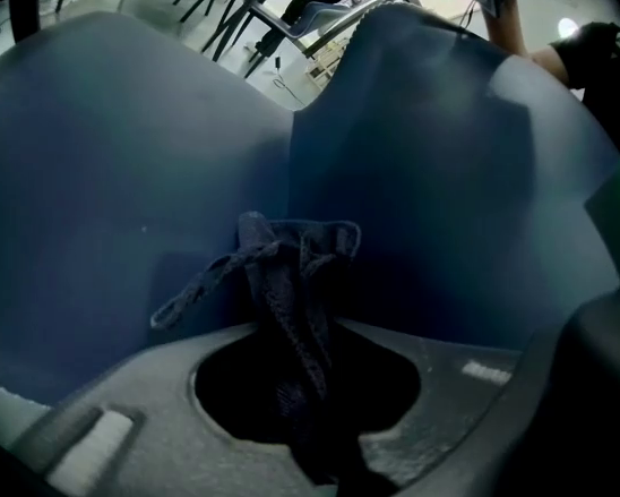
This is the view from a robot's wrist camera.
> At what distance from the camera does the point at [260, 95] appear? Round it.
18 cm
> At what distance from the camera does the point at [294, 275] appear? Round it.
11 cm
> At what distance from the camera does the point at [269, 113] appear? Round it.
19 cm
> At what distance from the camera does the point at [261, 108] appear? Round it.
18 cm
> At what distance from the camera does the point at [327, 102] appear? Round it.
18 cm
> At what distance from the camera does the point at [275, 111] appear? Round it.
20 cm
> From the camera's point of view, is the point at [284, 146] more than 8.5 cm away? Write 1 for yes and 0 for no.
1
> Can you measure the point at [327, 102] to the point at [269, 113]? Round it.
8 cm
